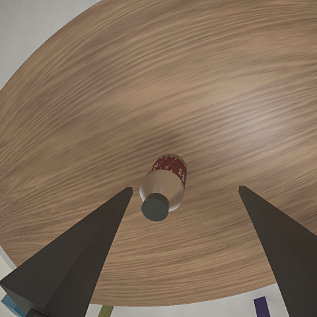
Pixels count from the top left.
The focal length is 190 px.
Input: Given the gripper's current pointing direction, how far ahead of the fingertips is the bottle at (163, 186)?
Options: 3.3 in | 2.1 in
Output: 2.1 in
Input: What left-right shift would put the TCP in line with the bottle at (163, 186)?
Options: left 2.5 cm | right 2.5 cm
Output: left 2.5 cm
